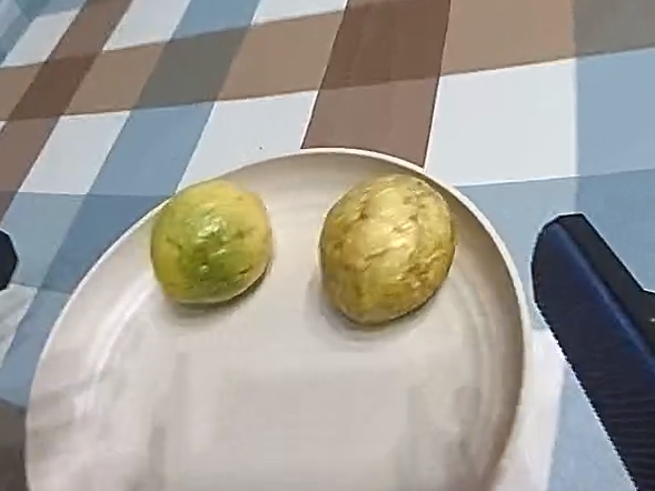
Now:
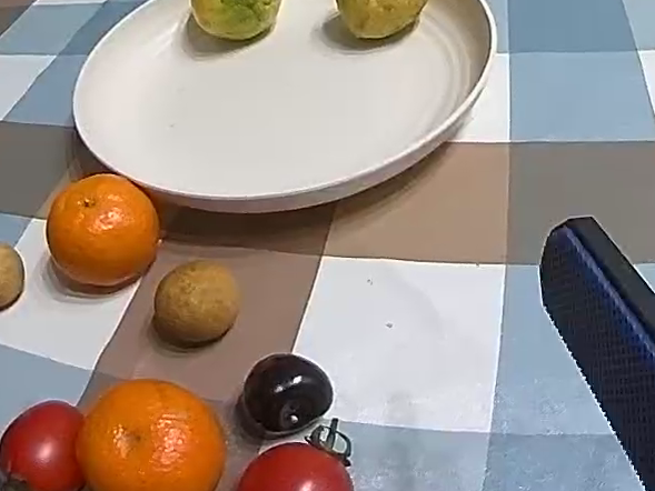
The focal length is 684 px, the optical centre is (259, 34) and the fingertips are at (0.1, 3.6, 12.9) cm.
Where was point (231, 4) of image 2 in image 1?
[198, 280]
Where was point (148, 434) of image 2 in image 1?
out of view
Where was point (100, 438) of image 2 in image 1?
out of view
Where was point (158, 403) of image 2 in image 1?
out of view
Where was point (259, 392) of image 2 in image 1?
out of view
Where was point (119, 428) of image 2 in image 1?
out of view
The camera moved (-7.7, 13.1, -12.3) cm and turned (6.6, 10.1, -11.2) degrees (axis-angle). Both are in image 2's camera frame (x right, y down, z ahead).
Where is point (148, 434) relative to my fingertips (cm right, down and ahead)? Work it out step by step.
Same point in image 1: out of view, so can't triangulate
Estimated depth ≈ 15.8 cm
Right of the camera ≈ -3.0 cm
Down from the camera ≈ 10.7 cm
Offset = (right, down, depth) − fingertips = (-3.0, 10.7, 15.8) − (0.1, 3.6, 12.9) = (-3.1, 7.1, 2.9) cm
Between the fingers? no
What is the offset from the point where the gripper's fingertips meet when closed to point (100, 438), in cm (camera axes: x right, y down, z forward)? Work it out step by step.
Same point in image 1: out of view, so can't triangulate
Estimated depth ≈ 15.9 cm
Right of the camera ≈ -4.3 cm
Down from the camera ≈ 11.0 cm
Offset = (right, down, depth) − fingertips = (-4.3, 11.0, 15.9) − (0.1, 3.6, 12.9) = (-4.4, 7.4, 3.0) cm
Between the fingers? no
